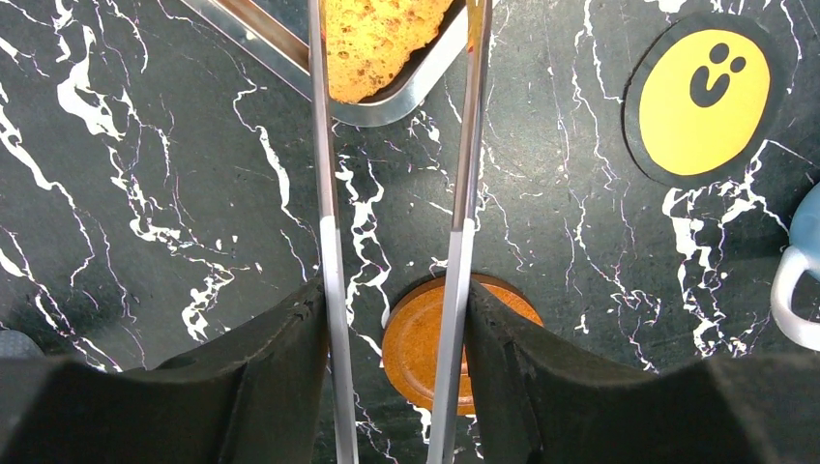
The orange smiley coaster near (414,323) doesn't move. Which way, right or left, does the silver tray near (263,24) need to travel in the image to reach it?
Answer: right
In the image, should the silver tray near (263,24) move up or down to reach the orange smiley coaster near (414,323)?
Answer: down
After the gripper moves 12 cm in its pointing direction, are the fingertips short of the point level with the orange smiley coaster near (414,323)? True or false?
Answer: false
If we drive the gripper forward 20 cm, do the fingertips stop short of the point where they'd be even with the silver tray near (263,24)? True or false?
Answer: false
